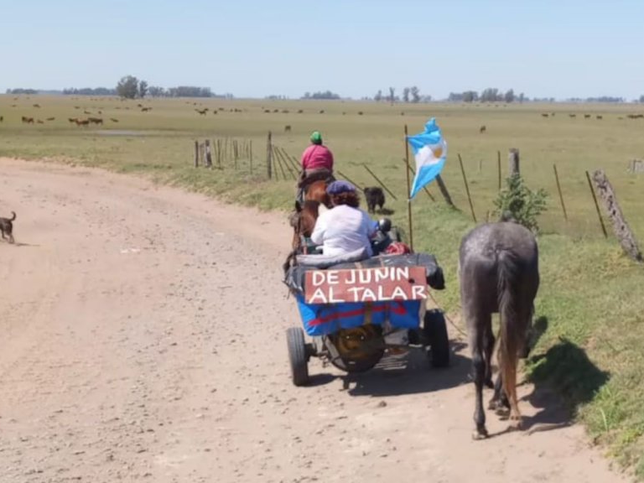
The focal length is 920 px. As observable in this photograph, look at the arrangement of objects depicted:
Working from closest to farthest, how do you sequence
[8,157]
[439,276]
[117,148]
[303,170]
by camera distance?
[439,276] → [303,170] → [8,157] → [117,148]

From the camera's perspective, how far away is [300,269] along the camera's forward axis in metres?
8.93

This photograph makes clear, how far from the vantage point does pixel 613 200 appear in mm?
11906

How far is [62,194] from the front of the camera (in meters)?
27.1

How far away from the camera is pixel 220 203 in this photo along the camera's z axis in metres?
24.8

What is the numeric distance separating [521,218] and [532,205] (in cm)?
39

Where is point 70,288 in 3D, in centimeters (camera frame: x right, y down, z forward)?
(-409, 76, 1495)

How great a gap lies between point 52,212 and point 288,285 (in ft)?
52.2

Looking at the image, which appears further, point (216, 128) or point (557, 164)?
point (216, 128)

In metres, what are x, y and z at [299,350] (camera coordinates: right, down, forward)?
(-0.22, 1.11, 9.28)

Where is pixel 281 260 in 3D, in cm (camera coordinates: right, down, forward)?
(-75, 35, 1686)

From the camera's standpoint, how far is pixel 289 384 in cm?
953

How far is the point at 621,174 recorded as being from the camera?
35.6m

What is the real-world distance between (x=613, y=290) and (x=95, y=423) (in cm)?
549

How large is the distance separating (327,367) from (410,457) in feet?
9.66

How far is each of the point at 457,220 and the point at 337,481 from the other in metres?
11.0

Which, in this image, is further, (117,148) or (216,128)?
(216,128)

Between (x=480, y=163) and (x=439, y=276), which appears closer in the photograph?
(x=439, y=276)

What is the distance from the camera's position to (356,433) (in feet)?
25.8

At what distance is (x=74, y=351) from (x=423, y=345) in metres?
4.43

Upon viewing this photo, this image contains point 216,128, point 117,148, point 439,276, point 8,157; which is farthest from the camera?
point 216,128

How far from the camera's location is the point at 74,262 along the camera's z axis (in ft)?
56.4

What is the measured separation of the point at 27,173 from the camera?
3229 cm
